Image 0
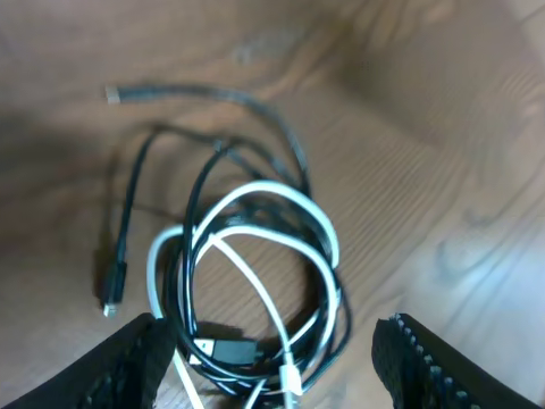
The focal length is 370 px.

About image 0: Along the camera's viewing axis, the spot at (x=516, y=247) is 0.40 meters out.
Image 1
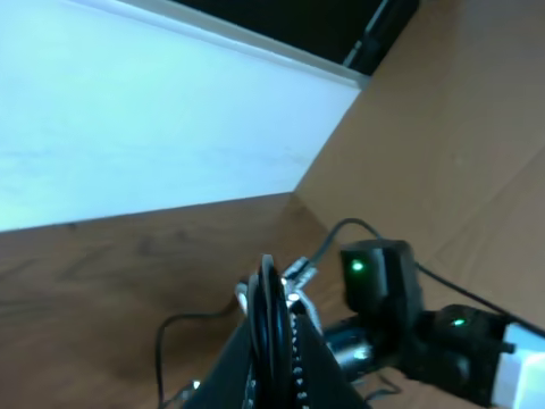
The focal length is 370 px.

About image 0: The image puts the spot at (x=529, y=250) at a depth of 0.41 meters.
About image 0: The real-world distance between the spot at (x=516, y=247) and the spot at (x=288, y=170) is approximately 0.29 meters.
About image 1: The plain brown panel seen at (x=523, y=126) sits 0.75 meters from the camera.
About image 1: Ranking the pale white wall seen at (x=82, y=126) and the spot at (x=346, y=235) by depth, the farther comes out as the spot at (x=346, y=235).
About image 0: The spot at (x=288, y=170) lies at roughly 0.27 meters from the camera.
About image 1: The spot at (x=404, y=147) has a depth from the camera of 0.91 meters.
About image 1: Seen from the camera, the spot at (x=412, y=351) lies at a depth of 0.32 meters.
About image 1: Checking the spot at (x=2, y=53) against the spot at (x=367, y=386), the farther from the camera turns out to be the spot at (x=367, y=386).
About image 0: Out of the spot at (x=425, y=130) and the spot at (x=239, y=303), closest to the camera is the spot at (x=239, y=303).
